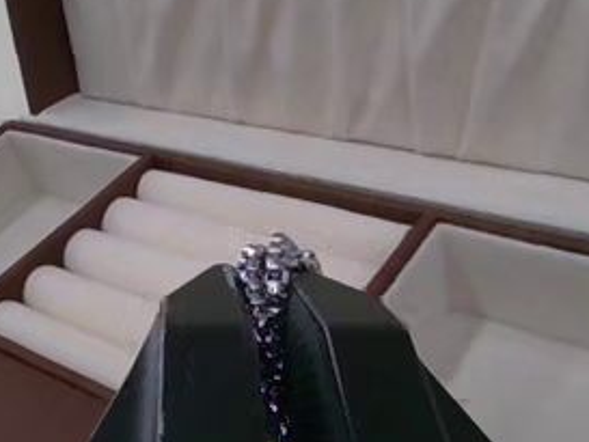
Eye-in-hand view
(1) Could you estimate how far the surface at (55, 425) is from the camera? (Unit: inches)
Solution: Approximately 6 inches.
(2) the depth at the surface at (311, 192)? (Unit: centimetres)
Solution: Approximately 20 centimetres.
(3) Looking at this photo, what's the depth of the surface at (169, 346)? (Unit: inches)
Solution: Approximately 3 inches.
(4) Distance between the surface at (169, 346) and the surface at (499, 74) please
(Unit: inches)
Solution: Approximately 6 inches.
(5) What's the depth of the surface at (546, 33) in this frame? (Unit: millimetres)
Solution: Approximately 189 millimetres.
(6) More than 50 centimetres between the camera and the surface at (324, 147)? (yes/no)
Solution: No.
